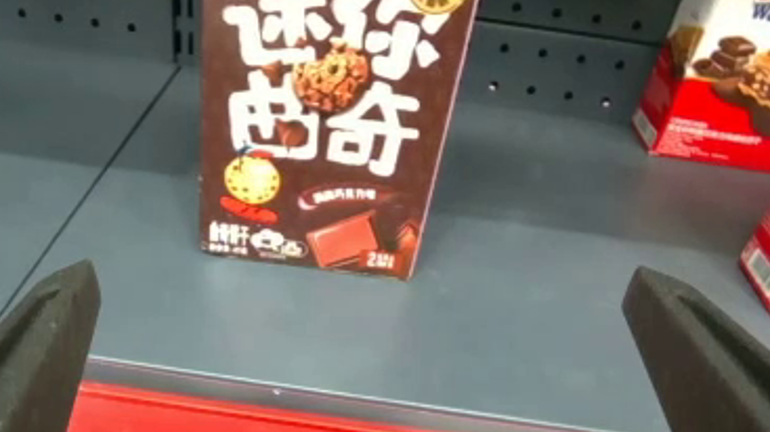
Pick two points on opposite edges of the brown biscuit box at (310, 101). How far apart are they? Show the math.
Real size ~ 9.0 cm
Endpoints: (201, 100), (449, 104)
Size in pixels = sqrt((449 - 201)**2 + (104 - 100)**2) = 248 px
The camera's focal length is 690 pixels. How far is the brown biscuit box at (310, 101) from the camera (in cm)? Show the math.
Distance = focal length * real size / size in pixels = 690 * 9.0 / 248 = 25.0 cm
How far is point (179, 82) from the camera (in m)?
0.440
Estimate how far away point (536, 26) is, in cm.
45.9
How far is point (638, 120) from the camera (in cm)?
45.6
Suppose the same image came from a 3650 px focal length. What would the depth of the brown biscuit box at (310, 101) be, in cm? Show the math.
Distance = focal length * real size / size in pixels = 3650 * 9.0 / 248 = 132.5 cm
